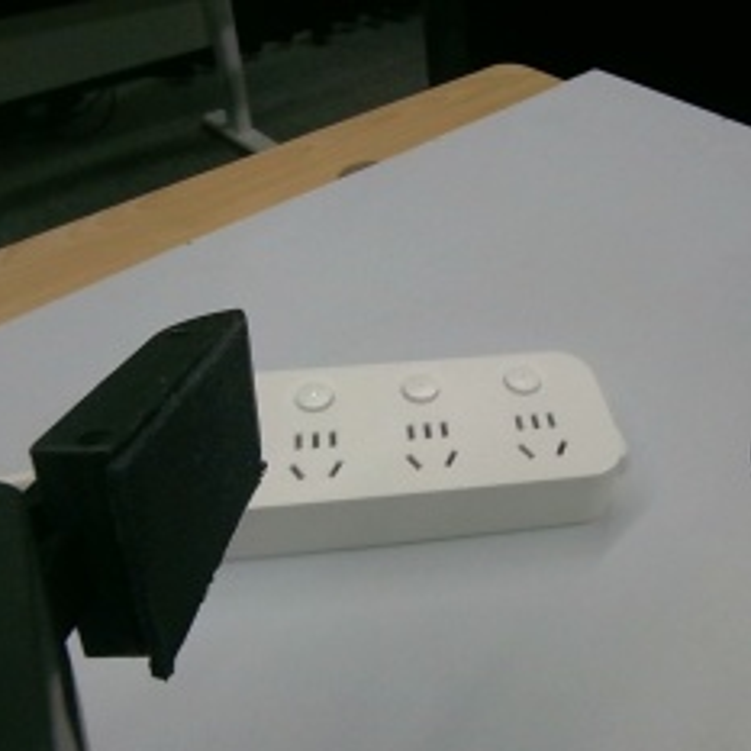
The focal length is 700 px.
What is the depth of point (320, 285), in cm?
37.7
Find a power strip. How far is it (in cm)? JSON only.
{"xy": [427, 449], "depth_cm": 26.1}
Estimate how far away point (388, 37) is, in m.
2.319
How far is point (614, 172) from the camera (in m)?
0.478
